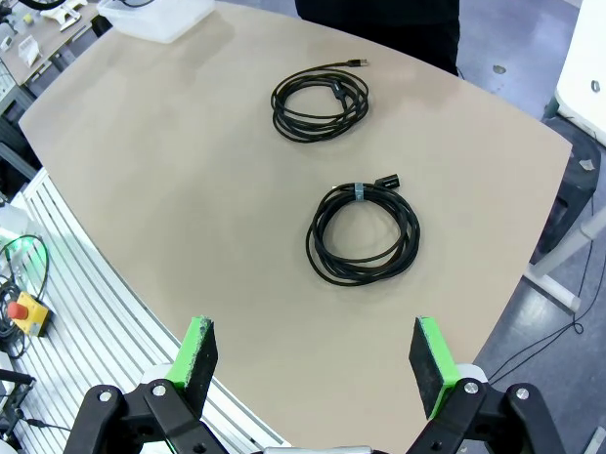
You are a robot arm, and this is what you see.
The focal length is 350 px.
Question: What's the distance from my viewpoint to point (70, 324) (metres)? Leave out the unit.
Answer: 0.629

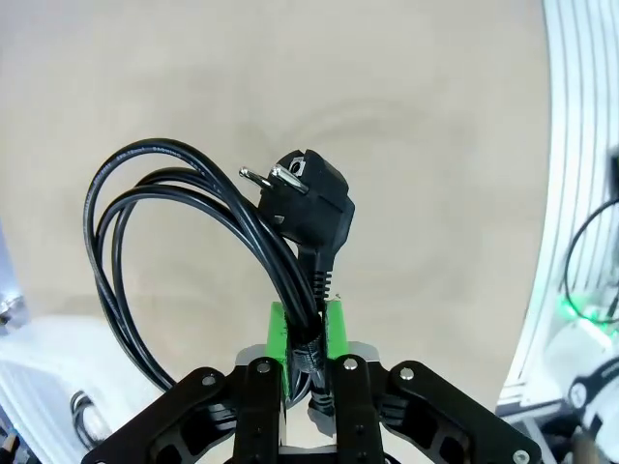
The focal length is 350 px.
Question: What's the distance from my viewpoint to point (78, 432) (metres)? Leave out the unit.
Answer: 0.358

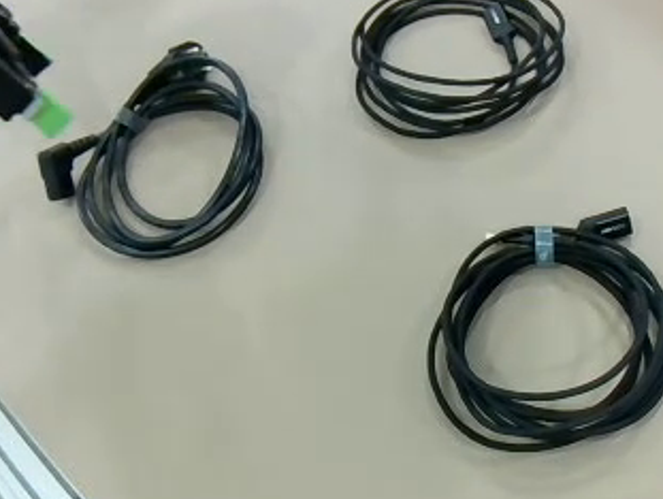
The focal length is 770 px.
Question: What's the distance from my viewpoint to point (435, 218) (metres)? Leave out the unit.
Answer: 0.495

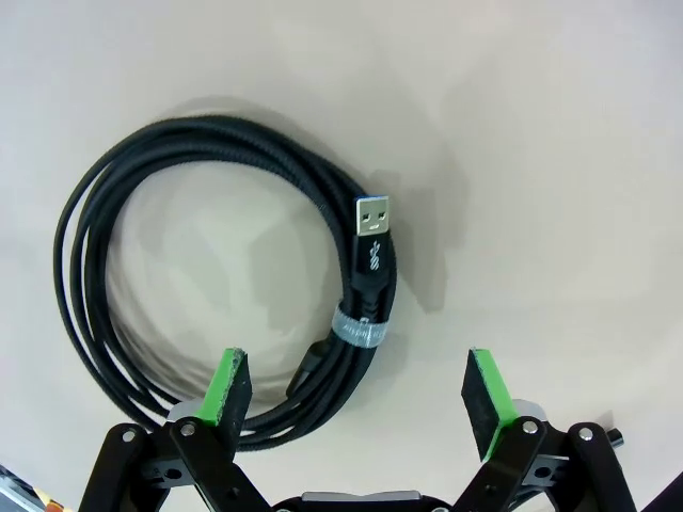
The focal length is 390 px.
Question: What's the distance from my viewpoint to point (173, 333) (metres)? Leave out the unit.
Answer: 0.171

